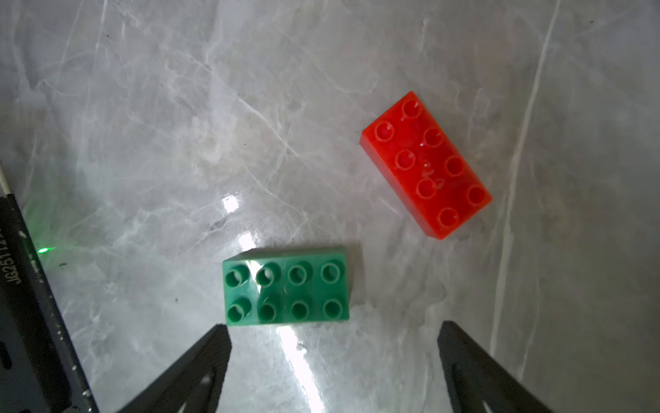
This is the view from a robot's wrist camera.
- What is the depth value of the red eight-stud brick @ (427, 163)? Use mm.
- about 113 mm
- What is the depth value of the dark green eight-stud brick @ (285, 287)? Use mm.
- about 115 mm
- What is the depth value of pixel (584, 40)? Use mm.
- about 126 mm
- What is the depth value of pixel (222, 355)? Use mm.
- about 91 mm
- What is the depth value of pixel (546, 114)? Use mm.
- about 127 mm
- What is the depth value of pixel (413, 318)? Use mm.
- about 131 mm
